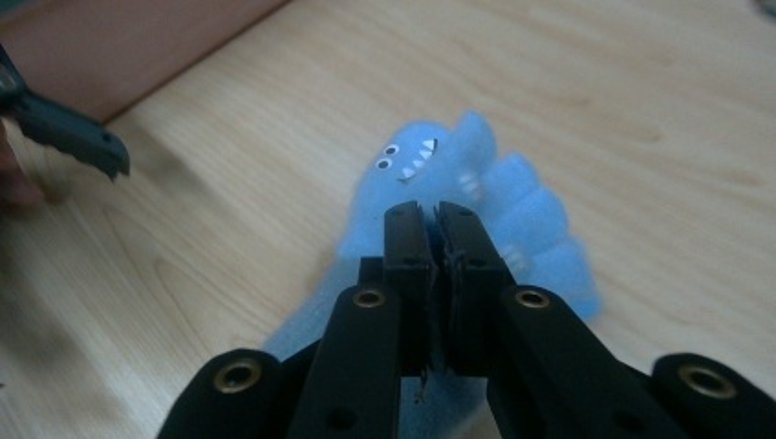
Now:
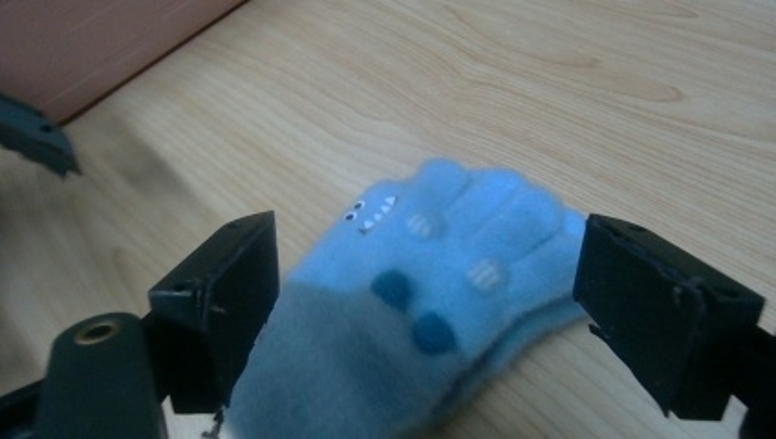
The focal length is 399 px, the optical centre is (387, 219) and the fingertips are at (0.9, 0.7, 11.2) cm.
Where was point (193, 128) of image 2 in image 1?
[220, 145]
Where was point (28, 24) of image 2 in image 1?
[70, 42]
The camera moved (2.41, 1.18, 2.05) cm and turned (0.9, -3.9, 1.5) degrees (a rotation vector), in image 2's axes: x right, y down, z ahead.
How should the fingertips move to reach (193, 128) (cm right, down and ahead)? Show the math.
In image 1: (220, 145)
Lens distortion: small
With the camera's turn undone = (220, 145) rotated by (-0.9, 3.9, -1.5) degrees = (250, 157)
Disparity in x = 250 - 193 = 57 px
Pixels from centre = 250 - 387 = -137 px
Depth = (focal length * move right - pixels from centre * move ahead) / disparity = (399 * 2.41 - (-137) * 2.05) / 57 = (961.59 - (-280.85)) / 57 = 1242.44 / 57 = 21.8 cm
Right of the camera = (x - centre x) * depth / focal length = (193 - 387) * 21.8 / 399 = -10.6 cm
Down from the camera = (y - centre y) * depth / focal length = (128 - 219) * 21.8 / 399 = -5.0 cm
From the fingertips = (right, down, depth) - fingertips = (-10.6, -5.0, 21.8) - (0.9, 0.7, 11.2) = (-11.5, -5.7, 10.6) cm
Between the fingers? no
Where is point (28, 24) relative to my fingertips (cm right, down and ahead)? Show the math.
In image 1: (70, 42)
Lens distortion: small
With the camera's turn undone = (70, 42) rotated by (-0.9, 3.9, -1.5) degrees = (110, 65)
Disparity in x = 110 - 28 = 82 px
Pixels from centre = 110 - 387 = -277 px
Depth = (focal length * move right - pixels from centre * move ahead) / disparity = (399 * 2.41 - (-277) * 2.05) / 82 = (961.59 - (-567.85)) / 82 = 1529.44 / 82 = 18.7 cm
Right of the camera = (x - centre x) * depth / focal length = (28 - 387) * 18.7 / 399 = -16.8 cm
Down from the camera = (y - centre y) * depth / focal length = (24 - 219) * 18.7 / 399 = -9.1 cm
From the fingertips = (right, down, depth) - fingertips = (-16.8, -9.1, 18.7) - (0.9, 0.7, 11.2) = (-17.7, -9.8, 7.5) cm
Between the fingers? no
